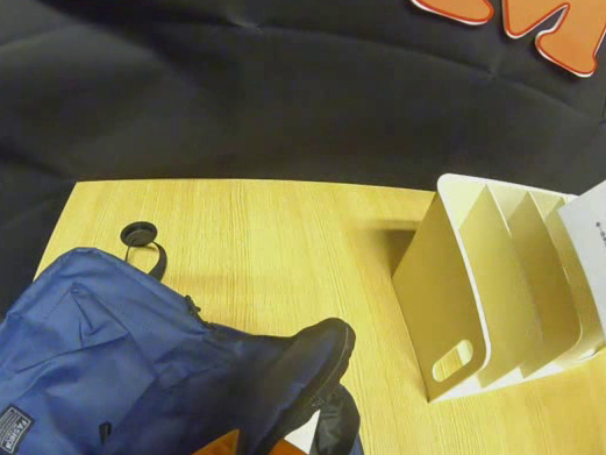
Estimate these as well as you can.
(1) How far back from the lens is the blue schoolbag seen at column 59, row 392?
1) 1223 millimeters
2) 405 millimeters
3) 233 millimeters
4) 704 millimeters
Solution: 3
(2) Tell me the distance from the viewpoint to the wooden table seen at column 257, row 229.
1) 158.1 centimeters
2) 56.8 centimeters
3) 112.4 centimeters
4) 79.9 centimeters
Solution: 2
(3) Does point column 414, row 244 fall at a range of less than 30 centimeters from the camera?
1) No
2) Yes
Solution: 1
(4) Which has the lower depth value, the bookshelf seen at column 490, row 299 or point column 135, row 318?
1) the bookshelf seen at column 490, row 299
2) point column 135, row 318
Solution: 2
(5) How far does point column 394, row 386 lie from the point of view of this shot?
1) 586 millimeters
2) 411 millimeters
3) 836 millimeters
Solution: 2
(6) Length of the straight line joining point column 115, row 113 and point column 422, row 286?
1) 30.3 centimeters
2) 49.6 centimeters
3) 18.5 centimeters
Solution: 2
